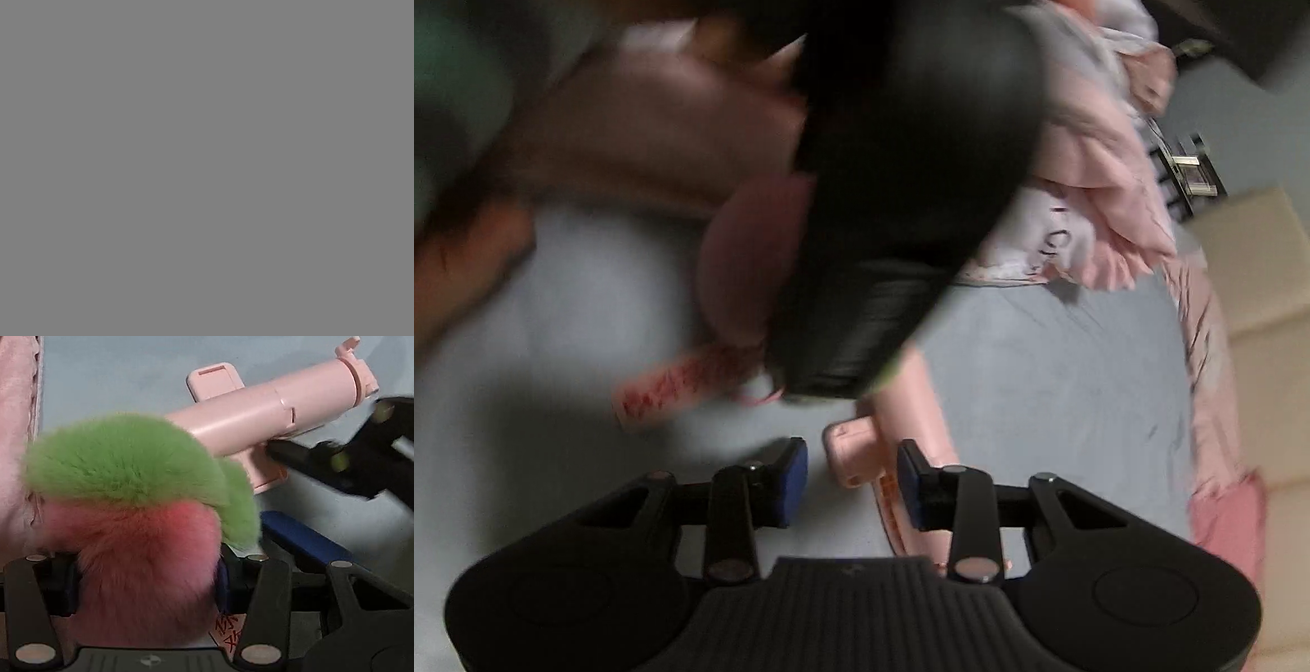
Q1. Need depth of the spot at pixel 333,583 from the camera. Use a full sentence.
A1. Seen from the camera, the spot at pixel 333,583 lies at a depth of 88 millimeters.

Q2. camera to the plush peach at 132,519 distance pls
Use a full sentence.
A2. The plush peach at 132,519 is at a depth of 107 millimeters.

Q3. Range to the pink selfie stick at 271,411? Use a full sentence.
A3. Seen from the camera, the pink selfie stick at 271,411 lies at a depth of 178 millimeters.

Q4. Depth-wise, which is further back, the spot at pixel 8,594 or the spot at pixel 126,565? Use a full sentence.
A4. For the spot at pixel 8,594 versus the spot at pixel 126,565, the deeper object is the spot at pixel 126,565.

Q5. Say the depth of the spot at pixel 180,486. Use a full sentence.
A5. The camera is separated from the spot at pixel 180,486 by 112 millimeters.

